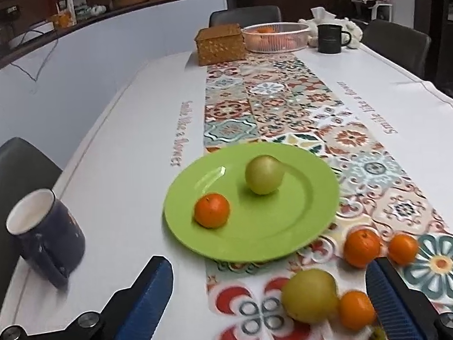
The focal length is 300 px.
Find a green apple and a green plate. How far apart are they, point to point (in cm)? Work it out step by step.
Green apple: pixel (265, 173), depth ≈ 36.1 cm
Green plate: pixel (268, 227), depth ≈ 34.1 cm
Offset across the image ≈ 6.4 cm
Depth offset = 36.1 - 34.1 = 2.0 cm
Straight-line distance = sqrt(offset across the image^2 + depth offset^2) = sqrt(6.4^2 + 2.0^2) = 6.7 cm
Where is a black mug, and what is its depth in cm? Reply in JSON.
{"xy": [50, 238], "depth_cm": 26.7}
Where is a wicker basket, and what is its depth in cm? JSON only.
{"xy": [219, 43], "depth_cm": 88.9}
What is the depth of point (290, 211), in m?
0.358
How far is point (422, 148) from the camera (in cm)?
45.7
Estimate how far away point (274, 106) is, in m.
0.610
